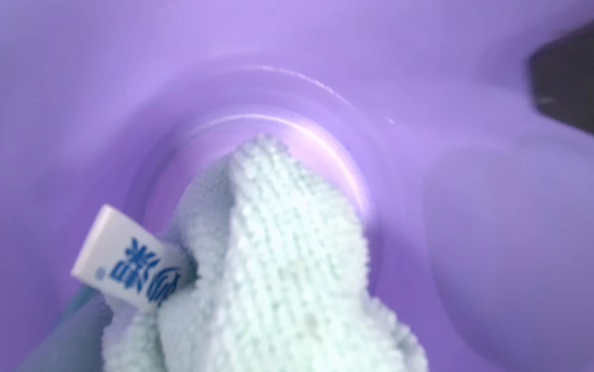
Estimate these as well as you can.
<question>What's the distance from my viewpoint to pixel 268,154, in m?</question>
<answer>Approximately 0.072 m.</answer>
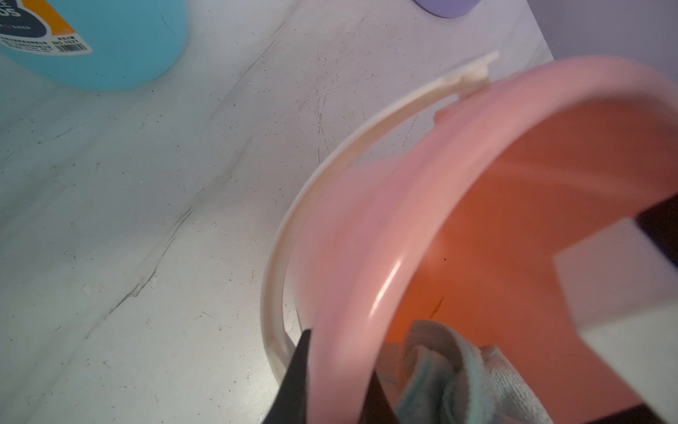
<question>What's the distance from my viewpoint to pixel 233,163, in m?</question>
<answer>Approximately 0.277 m.</answer>
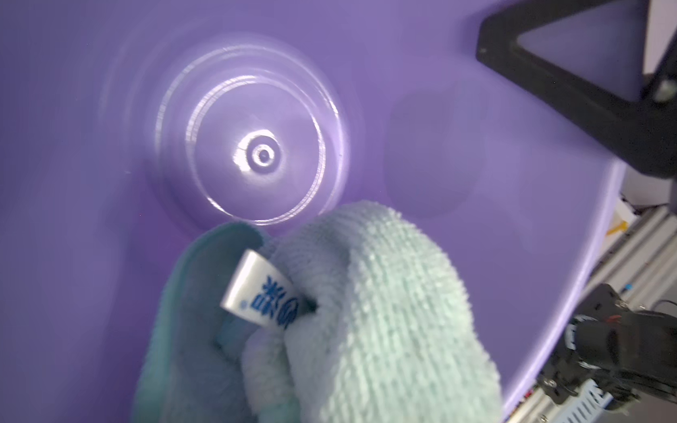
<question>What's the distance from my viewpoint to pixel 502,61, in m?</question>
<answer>Approximately 0.107 m.</answer>
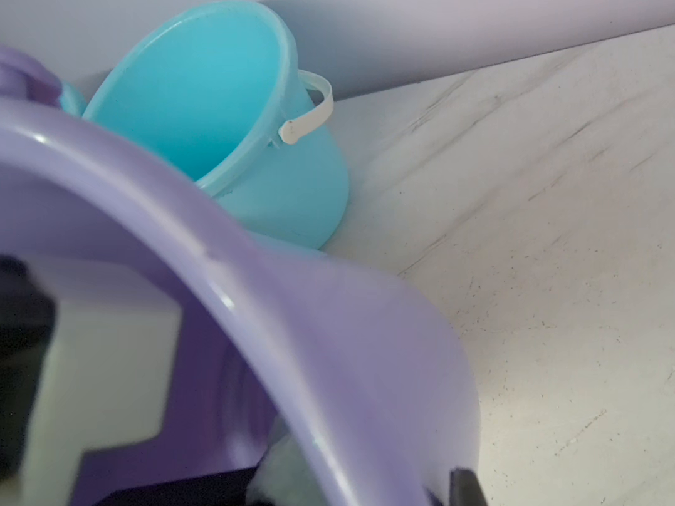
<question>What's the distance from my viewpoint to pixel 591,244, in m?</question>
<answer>Approximately 0.362 m.</answer>
